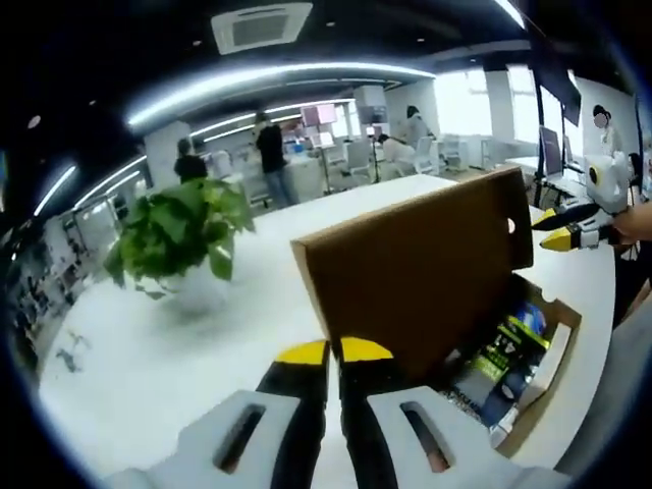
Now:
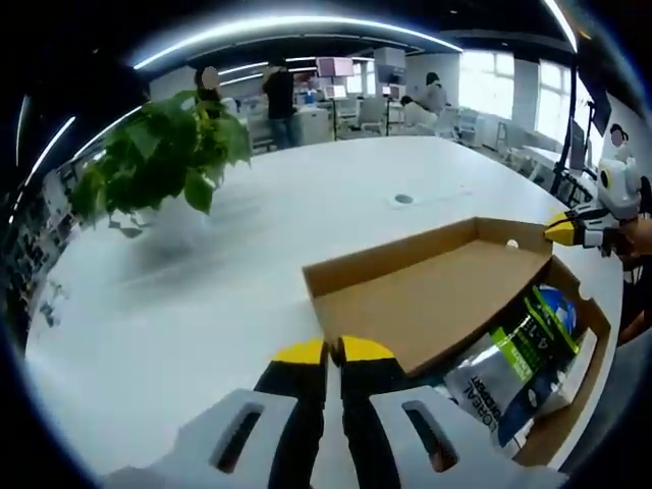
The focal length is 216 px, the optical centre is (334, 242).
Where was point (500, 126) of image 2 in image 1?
[483, 144]
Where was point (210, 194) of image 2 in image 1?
[230, 266]
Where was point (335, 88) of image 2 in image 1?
[322, 135]
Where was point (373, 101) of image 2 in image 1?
[359, 143]
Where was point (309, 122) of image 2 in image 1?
[301, 174]
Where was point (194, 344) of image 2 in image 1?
[229, 385]
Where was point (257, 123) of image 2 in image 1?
[252, 178]
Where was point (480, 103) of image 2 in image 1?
[460, 125]
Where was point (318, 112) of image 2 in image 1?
[308, 162]
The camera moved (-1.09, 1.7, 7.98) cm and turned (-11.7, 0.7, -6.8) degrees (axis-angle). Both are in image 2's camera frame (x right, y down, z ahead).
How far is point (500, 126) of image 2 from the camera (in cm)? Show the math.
Match in image 1: (483, 144)
Lens distortion: too large to triangulate
Estimated depth ≈ 299.7 cm
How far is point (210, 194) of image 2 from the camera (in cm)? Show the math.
Match in image 1: (230, 266)
Lens distortion: too large to triangulate
Estimated depth ≈ 26.8 cm
